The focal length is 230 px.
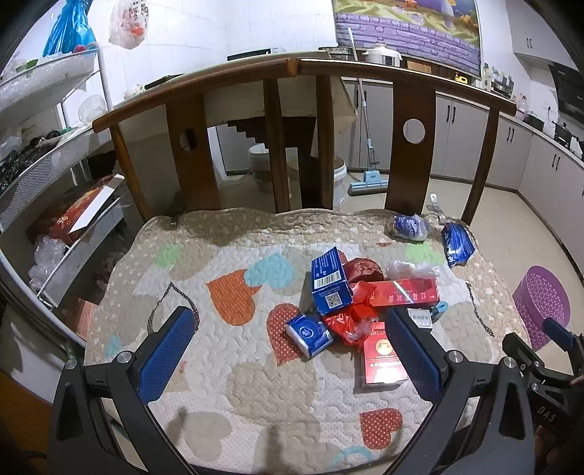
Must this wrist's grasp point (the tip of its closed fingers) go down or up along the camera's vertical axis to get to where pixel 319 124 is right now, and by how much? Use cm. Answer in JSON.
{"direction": "up", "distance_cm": 24.6}

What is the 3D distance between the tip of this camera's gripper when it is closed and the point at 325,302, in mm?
158

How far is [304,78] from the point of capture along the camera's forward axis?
1.010 ft

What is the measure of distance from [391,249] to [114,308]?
1.884 feet

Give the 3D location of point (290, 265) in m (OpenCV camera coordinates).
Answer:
(0.001, 0.040, 0.404)

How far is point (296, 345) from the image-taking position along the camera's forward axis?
283 millimetres

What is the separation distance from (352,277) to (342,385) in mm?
159

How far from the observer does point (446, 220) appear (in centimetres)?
46.4

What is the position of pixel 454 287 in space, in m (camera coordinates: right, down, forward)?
(0.299, 0.081, 0.323)

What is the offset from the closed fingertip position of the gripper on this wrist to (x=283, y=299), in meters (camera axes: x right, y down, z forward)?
(-0.011, 0.054, 0.214)

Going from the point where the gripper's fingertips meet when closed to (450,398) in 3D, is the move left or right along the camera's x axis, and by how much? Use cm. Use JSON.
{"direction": "right", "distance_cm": 4.8}

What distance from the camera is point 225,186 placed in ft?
5.401

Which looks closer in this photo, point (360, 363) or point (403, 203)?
point (360, 363)

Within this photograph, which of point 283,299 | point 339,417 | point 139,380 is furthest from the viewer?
point 283,299

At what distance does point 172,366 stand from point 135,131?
58.0 centimetres

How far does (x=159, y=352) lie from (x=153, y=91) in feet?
1.631

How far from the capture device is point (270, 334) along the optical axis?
11.80 inches

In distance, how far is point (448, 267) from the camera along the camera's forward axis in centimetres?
35.9

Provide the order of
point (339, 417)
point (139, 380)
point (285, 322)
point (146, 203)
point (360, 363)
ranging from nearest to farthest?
point (139, 380), point (339, 417), point (360, 363), point (285, 322), point (146, 203)

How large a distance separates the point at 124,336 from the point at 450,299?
1.874 feet

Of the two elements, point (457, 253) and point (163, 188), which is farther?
point (163, 188)

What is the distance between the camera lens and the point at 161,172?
0.489m

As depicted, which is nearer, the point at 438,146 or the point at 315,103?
the point at 315,103

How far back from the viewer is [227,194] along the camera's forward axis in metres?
1.549

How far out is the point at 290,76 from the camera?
10.87 inches

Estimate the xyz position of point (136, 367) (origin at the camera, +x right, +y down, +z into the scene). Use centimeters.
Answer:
(-5.5, 4.4, 5.7)

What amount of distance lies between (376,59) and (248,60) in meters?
1.500
